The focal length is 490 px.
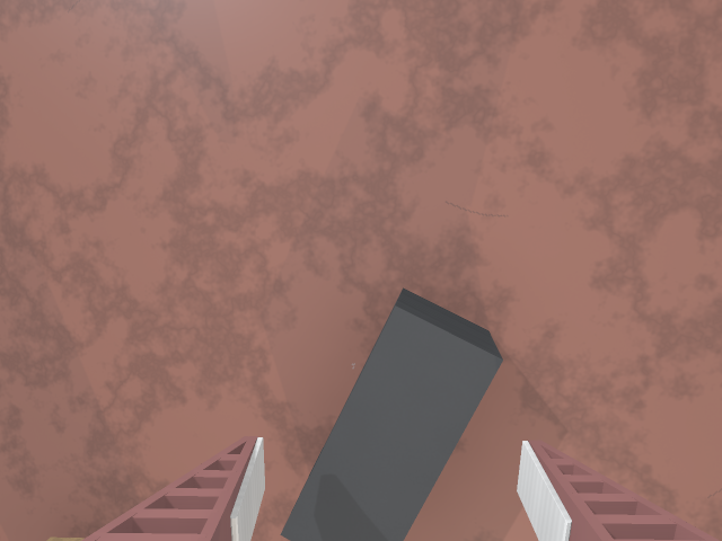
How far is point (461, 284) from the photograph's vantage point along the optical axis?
18.1 cm

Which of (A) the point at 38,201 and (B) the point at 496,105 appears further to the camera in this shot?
(A) the point at 38,201

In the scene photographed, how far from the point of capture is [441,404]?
0.485ft

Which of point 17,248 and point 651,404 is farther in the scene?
point 17,248

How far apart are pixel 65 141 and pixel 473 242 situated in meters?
0.17

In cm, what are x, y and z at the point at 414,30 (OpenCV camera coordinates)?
(1.9, -8.6, 17.4)

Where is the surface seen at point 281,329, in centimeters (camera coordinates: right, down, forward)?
(-3.2, 2.4, 19.4)

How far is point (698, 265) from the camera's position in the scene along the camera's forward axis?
6.64 inches

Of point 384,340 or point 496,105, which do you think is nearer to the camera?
point 384,340

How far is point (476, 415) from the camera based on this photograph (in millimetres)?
186

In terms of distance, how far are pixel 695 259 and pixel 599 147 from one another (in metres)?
0.05

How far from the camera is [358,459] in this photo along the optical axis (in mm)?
154

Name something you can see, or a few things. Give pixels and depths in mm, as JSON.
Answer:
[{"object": "block", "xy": [396, 426], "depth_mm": 151}]

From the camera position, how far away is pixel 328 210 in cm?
18.6

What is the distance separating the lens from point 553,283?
177mm

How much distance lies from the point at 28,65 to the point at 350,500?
8.23 inches

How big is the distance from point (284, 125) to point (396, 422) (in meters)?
0.12

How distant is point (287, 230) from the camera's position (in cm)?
18.9
